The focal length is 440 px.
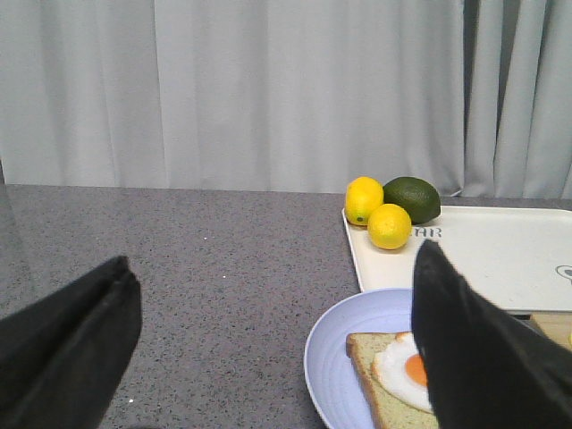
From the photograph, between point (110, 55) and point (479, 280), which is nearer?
point (479, 280)

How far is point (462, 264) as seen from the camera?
57.0 centimetres

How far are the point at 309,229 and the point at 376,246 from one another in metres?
0.11

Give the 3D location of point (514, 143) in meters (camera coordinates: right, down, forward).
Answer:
(0.389, -0.088, 0.755)

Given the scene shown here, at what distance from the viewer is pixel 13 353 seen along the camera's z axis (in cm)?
6.3

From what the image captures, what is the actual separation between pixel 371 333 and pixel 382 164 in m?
0.43

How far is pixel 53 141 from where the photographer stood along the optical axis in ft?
2.50

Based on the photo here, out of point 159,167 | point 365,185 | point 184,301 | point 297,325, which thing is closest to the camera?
point 297,325

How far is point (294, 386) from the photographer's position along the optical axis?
380mm

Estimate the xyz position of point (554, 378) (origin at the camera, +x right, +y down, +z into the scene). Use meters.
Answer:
(0.040, 0.027, 0.065)

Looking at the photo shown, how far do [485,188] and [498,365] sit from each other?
0.79m

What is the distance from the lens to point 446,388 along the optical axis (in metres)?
0.09

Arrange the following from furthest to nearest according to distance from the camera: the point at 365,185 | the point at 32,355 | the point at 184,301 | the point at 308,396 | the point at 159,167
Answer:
the point at 159,167 → the point at 365,185 → the point at 184,301 → the point at 308,396 → the point at 32,355

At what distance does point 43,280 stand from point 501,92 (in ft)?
2.39

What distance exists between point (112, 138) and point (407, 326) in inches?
22.48

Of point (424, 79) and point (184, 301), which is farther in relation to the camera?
point (424, 79)

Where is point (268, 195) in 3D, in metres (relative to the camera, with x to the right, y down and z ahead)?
(-0.033, 0.001, 0.782)

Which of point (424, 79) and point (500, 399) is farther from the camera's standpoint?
point (424, 79)

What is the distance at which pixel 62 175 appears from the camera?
78.6 centimetres

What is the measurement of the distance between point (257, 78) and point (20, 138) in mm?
423

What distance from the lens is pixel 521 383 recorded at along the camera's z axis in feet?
0.23

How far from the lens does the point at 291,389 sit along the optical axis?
1.238ft

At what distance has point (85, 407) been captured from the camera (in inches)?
3.16
